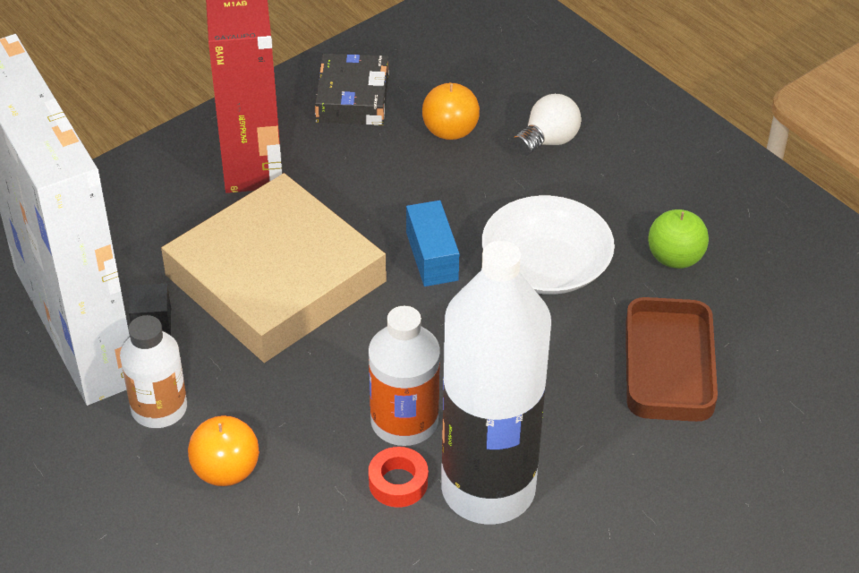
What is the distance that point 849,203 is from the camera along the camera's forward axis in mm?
3048

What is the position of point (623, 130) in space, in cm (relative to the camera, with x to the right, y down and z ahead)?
(21.8, -17.6, 189.5)

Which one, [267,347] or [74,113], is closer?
[267,347]

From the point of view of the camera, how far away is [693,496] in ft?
5.106

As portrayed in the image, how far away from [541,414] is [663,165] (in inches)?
19.30

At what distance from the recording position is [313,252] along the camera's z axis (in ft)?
5.589

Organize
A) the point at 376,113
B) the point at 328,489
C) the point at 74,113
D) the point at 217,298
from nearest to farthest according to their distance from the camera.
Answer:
the point at 328,489
the point at 217,298
the point at 376,113
the point at 74,113

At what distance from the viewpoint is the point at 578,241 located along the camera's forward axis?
5.789 feet

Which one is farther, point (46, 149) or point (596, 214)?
point (596, 214)

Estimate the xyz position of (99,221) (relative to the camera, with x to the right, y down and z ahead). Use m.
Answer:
(-0.288, -0.057, 1.468)

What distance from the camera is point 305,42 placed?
3.344 meters

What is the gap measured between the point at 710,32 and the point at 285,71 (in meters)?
1.614

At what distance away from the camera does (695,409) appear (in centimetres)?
160.2

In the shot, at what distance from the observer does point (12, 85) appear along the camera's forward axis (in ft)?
4.912

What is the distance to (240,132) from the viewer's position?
5.770 feet

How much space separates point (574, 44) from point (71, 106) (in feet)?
4.871

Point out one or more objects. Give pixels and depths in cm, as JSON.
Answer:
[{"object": "bulb", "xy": [548, 124], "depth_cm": 183.6}]

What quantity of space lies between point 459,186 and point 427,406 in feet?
1.147
